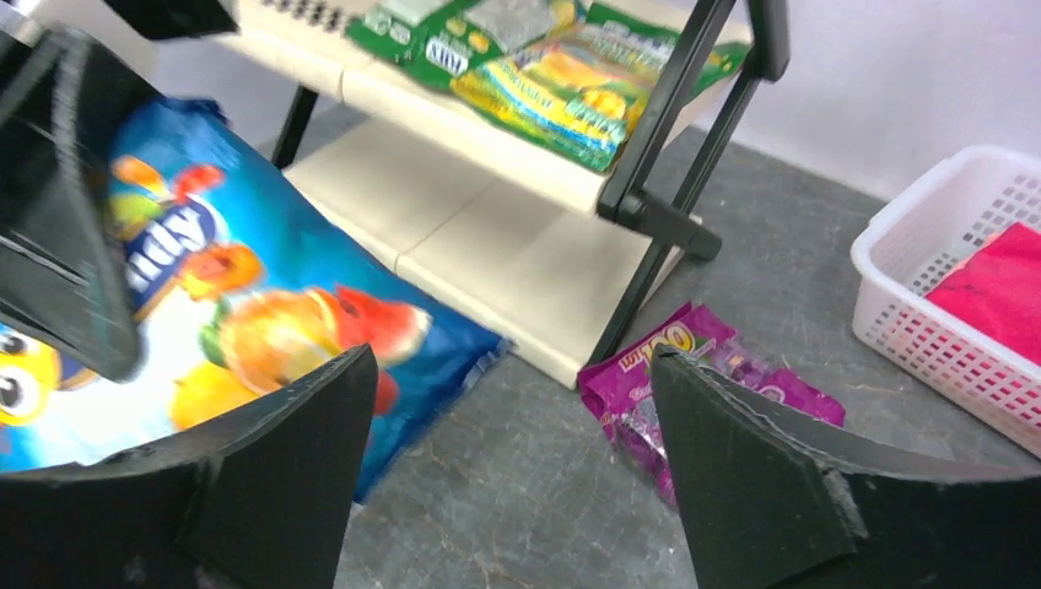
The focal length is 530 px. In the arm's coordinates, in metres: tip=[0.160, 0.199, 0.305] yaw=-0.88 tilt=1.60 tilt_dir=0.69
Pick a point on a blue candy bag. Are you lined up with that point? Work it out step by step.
Blue candy bag: at (262, 293)
Where the gripper would land if lowered straight down: below the picture
Gap right in the picture ≈ -0.094 m
Gap up in the picture ≈ 0.042 m
Picture right, in the arm's axes = (cos(yaw), sin(yaw)) = (cos(-0.88), sin(-0.88)) = (0.637, -0.771)
Picture up, in the arm's axes = (-sin(yaw), cos(yaw)) = (0.771, 0.637)
Move = gap right × picture right + gap up × picture up = -0.094 × (0.637, -0.771) + 0.042 × (0.771, 0.637) = (-0.027, 0.099) m
Target = tip + move = (0.160, 0.199) + (-0.027, 0.099) = (0.133, 0.298) m
Length of the move = √((-0.027)² + 0.099²) = 0.103 m
Lined up (within 0.02 m)? 0.103 ≥ 0.02, so no
